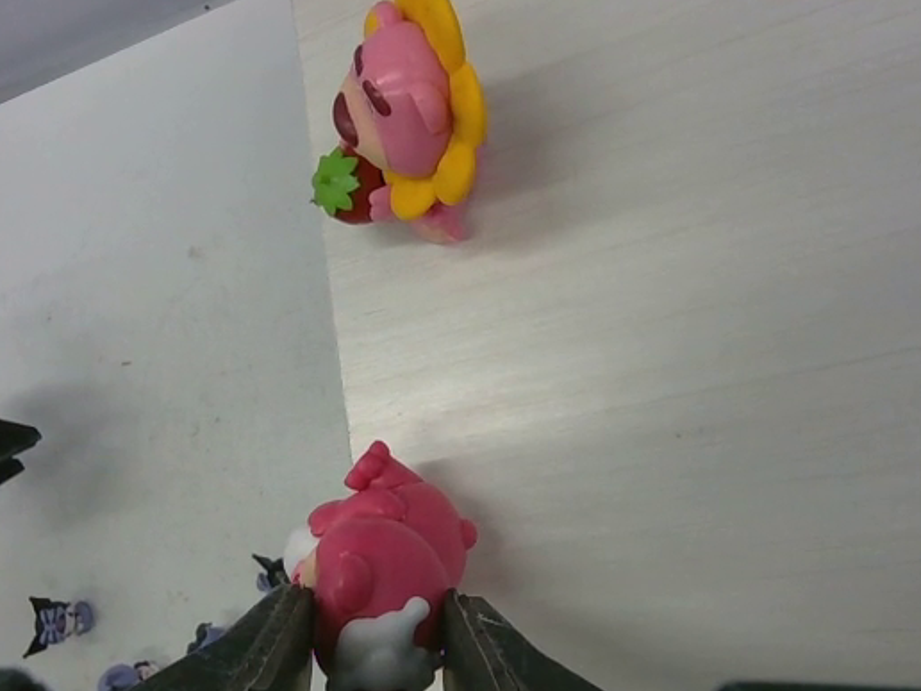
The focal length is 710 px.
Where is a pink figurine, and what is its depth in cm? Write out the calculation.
Position in the image: (382, 554)
Edges: (320, 664), (450, 504)
Size in pixels = sqrt((450 - 320)**2 + (664 - 504)**2) = 206 px
True size ~ 3.8 cm
Distance from the camera = focal length * true size / size in pixels = 710 * 3.8 / 206 = 13.1 cm
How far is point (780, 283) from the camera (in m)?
0.156
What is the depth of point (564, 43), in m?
0.178
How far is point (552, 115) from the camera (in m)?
0.178
